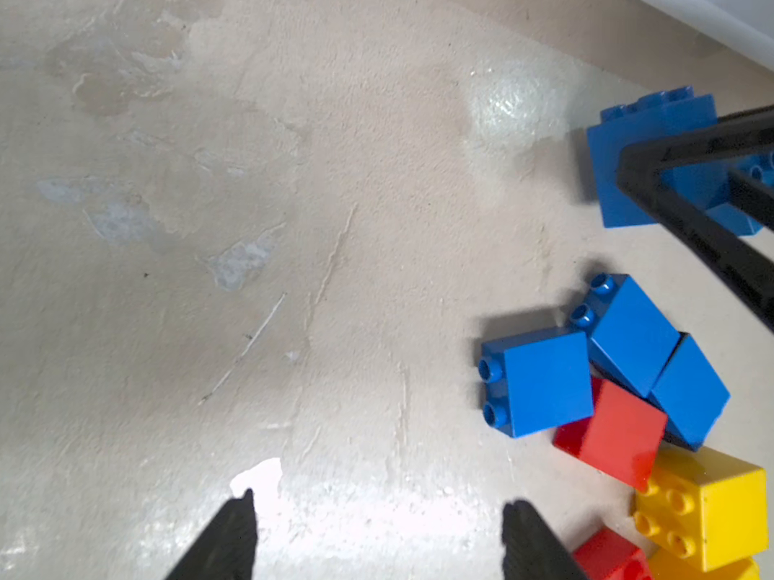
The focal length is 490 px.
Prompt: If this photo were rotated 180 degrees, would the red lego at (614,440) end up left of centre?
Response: Yes.

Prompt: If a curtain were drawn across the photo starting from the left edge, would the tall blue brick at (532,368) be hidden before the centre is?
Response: No.

